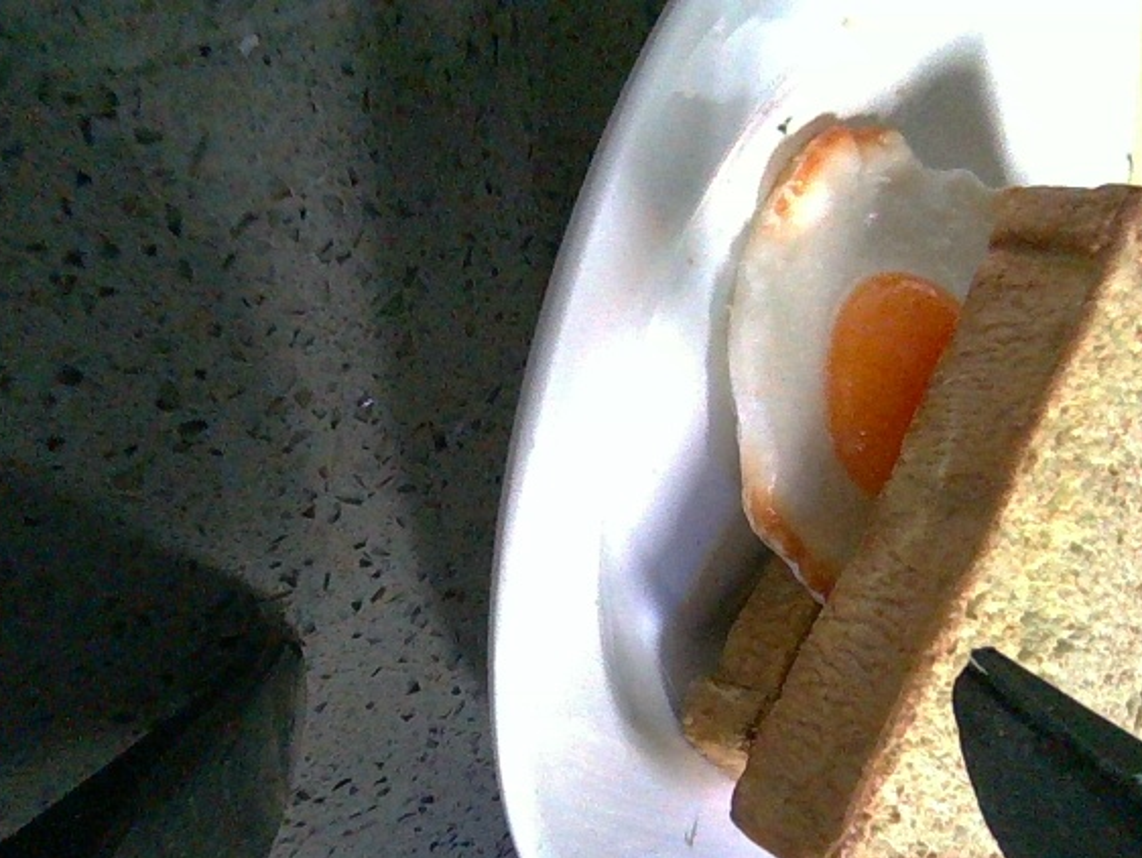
The estimate for the length of the egg is 7.3 cm.
The egg lies at roughly 14.3 cm from the camera.
The egg is roughly 3.5 cm across.
The white plate is at a depth of 13.7 cm.
